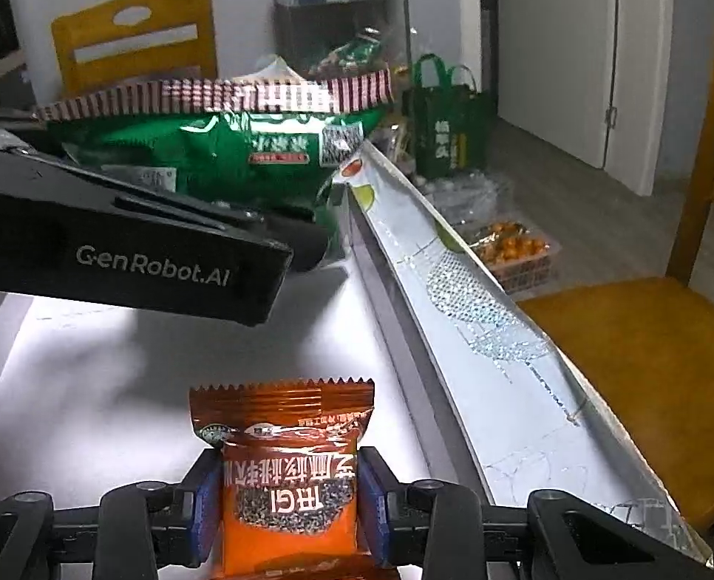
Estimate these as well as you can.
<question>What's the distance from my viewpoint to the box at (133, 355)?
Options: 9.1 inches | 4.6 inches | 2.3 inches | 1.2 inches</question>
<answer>9.1 inches</answer>
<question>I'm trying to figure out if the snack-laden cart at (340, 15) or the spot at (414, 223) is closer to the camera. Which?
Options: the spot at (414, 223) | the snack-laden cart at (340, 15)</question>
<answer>the spot at (414, 223)</answer>
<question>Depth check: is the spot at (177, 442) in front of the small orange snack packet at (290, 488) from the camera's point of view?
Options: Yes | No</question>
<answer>No</answer>
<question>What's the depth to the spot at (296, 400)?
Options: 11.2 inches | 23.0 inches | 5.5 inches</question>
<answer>5.5 inches</answer>
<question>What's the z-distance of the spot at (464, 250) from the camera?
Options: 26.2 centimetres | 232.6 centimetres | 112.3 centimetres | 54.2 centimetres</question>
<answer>26.2 centimetres</answer>
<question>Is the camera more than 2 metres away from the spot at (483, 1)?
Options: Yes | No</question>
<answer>Yes</answer>
